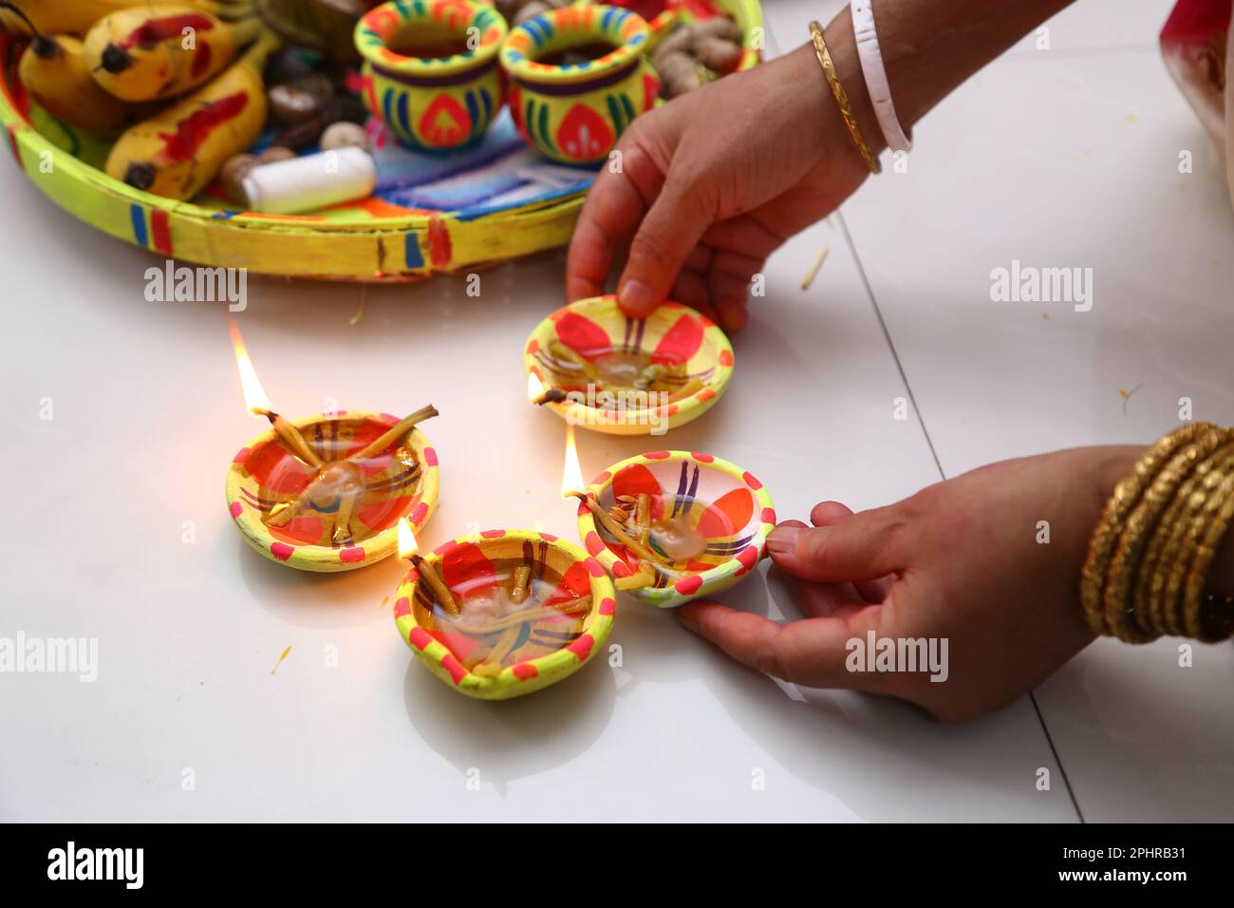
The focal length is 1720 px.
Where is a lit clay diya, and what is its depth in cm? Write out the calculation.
Pixel: (505, 612)
Endpoints: (394, 614), (613, 607)
Apparent size = sqrt((613 - 394)^2 + (614 - 607)^2) = 219 px
Physical size: about 7.1 cm
Distance from the camera = focal length * physical size / apparent size = 1720 * 7.1 / 219 = 55.8 cm
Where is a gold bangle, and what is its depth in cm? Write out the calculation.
Pixel: (1119, 519)
Endpoints: (1085, 615), (1188, 423)
Apparent size = sqrt((1188 - 1085)^2 + (615 - 423)^2) = 218 px
Physical size: about 6.5 cm
Distance from the camera = focal length * physical size / apparent size = 1720 * 6.5 / 218 = 51.3 cm
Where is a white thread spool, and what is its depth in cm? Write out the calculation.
Pixel: (309, 181)
Endpoints: (245, 194), (375, 169)
Apparent size = sqrt((375 - 245)^2 + (194 - 169)^2) = 132 px
Physical size: about 5.5 cm
Distance from the camera = focal length * physical size / apparent size = 1720 * 5.5 / 132 = 71.7 cm
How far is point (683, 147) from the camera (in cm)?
65.7
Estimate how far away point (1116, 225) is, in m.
0.757
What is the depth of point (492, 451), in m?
0.643
